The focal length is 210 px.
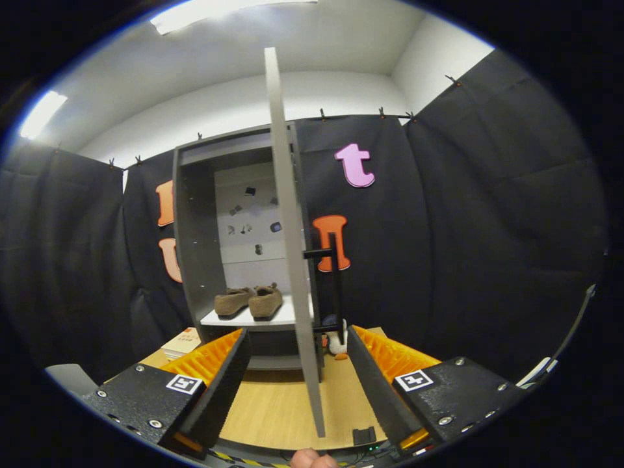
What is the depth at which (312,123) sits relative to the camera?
98.1cm

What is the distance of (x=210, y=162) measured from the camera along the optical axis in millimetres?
607

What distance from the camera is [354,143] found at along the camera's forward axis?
0.959m

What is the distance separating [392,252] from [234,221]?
0.692 meters

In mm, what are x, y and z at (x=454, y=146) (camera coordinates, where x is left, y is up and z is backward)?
(-663, 467, -739)

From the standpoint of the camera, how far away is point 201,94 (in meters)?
1.126

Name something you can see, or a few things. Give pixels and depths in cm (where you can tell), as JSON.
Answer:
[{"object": "dark bar handle", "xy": [337, 285]}, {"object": "white shelf", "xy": [249, 320], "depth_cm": 52.6}, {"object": "wooden bench", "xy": [271, 416]}, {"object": "person", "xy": [313, 461]}]

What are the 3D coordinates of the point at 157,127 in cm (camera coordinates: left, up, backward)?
(113.5, 95.6, -108.5)

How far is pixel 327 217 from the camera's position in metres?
0.927

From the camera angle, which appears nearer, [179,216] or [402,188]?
[179,216]

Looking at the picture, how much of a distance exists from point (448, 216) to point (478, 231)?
17.7 centimetres

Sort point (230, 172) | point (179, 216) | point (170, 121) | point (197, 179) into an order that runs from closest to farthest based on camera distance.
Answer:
1. point (179, 216)
2. point (197, 179)
3. point (230, 172)
4. point (170, 121)

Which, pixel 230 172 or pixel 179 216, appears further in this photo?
pixel 230 172

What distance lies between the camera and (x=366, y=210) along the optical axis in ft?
3.035

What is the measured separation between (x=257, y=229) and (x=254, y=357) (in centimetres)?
54.1

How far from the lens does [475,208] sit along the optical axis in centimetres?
69.3

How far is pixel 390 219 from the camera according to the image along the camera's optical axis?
3.022 ft

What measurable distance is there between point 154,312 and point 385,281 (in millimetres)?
1287
